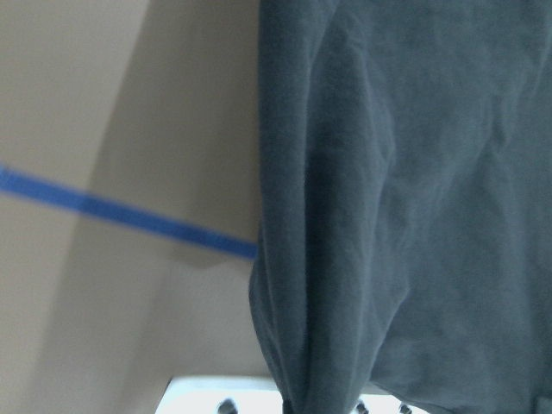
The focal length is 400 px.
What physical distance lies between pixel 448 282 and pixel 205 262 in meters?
0.173

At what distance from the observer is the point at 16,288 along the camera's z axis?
0.180m

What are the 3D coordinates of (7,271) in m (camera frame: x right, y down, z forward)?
(-0.118, 0.027, 0.176)

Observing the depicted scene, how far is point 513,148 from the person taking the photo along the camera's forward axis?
0.945ft

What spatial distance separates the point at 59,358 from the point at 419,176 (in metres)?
0.221

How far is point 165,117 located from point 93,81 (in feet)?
0.111

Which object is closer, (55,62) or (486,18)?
(55,62)

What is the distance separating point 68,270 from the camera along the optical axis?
0.618ft

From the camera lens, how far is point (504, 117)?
276 mm

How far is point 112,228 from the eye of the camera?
0.633 ft

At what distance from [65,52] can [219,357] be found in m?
0.182

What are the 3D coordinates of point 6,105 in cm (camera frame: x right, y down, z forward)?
(-10.7, -4.1, 15.8)

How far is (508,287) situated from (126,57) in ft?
1.004

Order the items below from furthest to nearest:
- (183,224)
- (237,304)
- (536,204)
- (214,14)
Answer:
(536,204) > (237,304) > (183,224) > (214,14)

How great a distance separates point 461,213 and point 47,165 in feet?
0.847

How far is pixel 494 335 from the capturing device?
30.3cm

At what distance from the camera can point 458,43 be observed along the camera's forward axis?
0.820 ft

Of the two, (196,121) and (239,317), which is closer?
(196,121)

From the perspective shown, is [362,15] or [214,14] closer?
[214,14]

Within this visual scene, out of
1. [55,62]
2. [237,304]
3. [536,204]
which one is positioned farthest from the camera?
[536,204]

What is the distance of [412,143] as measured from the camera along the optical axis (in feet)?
0.793

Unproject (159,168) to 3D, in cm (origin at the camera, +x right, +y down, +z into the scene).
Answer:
(-5.7, -2.0, 19.6)

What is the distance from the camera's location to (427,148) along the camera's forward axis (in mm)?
246
